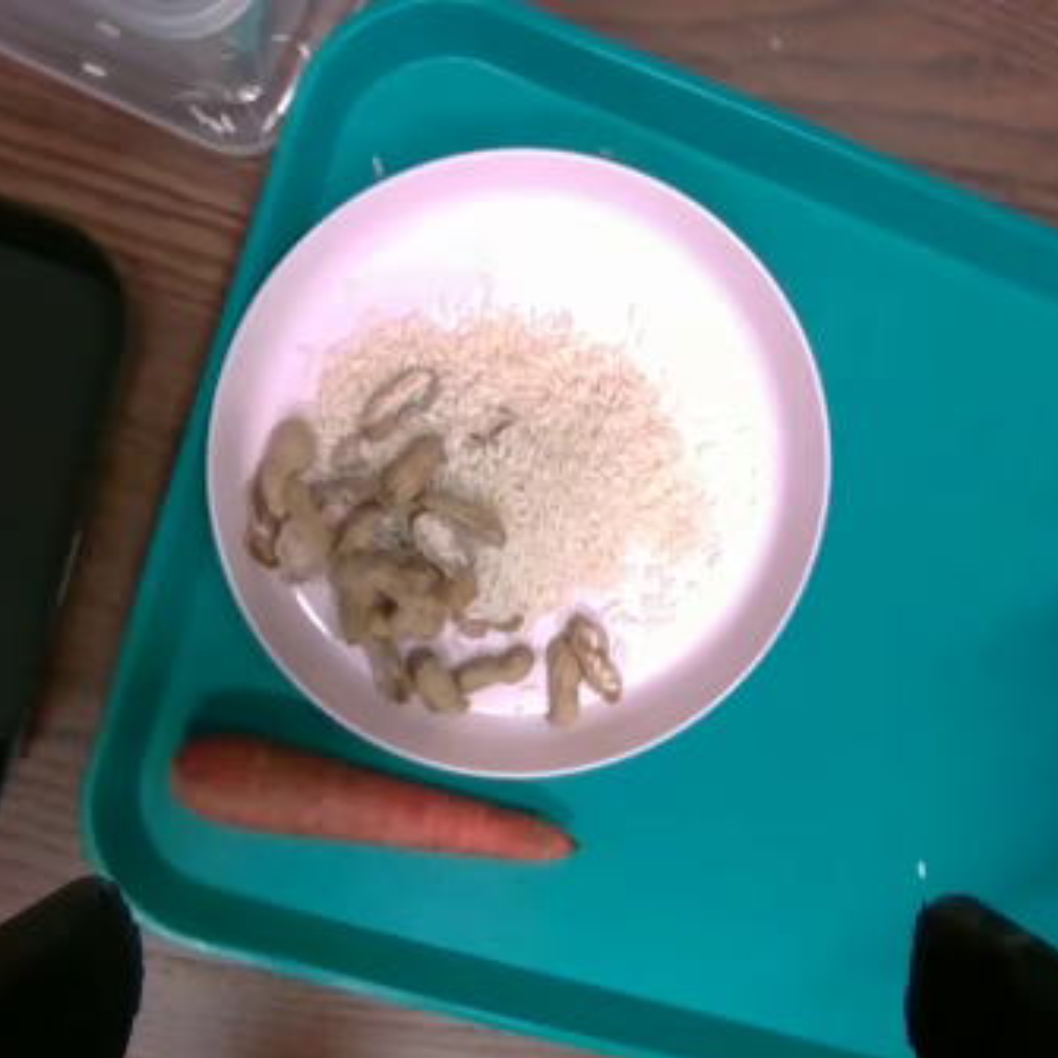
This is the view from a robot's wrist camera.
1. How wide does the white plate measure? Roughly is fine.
7 inches
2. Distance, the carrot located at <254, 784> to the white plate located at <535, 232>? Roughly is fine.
7 inches
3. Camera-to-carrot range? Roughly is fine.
12 inches
